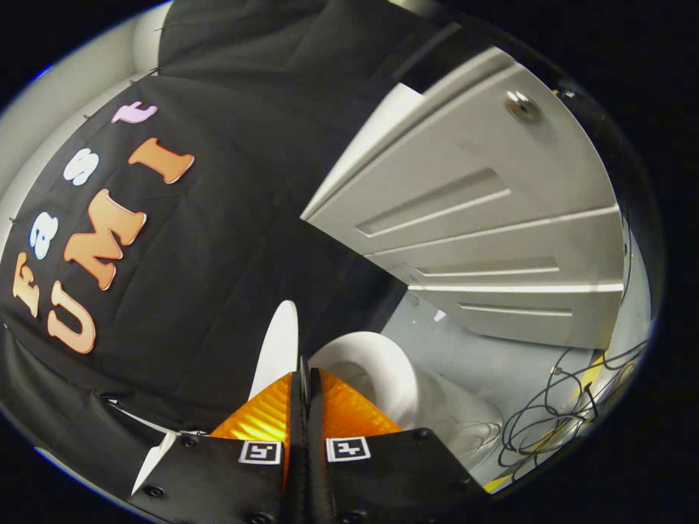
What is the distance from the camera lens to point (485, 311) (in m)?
0.402

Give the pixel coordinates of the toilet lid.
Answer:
[277,344]

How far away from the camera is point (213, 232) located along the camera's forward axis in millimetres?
843

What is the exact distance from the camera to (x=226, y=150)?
0.844 metres

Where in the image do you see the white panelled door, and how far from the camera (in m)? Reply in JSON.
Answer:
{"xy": [479, 220], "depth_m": 0.202}

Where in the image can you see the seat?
(376, 363)

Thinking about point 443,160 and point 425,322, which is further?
point 425,322

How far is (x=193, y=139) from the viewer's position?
779 mm

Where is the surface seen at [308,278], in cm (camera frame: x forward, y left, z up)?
(101.5, 16.9, -8.1)

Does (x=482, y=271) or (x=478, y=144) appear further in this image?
(x=482, y=271)

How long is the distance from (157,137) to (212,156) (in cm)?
31.4

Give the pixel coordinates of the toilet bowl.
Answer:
[456, 419]

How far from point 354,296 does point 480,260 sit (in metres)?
0.867

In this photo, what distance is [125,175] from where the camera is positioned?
65.4 cm

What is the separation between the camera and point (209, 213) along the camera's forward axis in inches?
32.74

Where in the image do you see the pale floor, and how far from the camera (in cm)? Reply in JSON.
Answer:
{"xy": [493, 363], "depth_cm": 63.1}

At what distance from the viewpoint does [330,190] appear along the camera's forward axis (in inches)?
10.98

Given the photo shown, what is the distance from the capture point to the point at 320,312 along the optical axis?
1.046 m

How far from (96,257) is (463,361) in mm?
1504

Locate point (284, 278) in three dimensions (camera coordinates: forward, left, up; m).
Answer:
(0.971, 0.262, -0.075)

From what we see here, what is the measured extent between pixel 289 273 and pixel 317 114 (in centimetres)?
87.6

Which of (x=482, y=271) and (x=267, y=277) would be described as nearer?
(x=482, y=271)

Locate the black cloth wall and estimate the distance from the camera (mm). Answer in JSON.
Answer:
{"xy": [237, 242], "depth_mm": 885}
